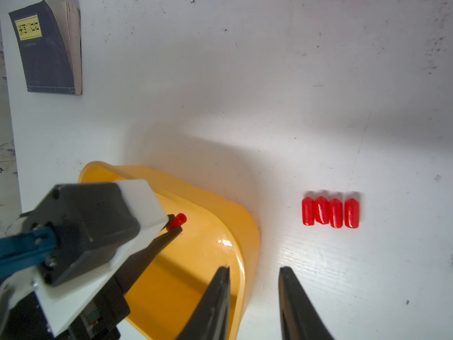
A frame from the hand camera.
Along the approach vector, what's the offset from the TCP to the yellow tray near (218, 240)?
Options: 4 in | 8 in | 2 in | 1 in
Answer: 4 in
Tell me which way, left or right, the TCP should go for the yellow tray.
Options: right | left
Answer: left
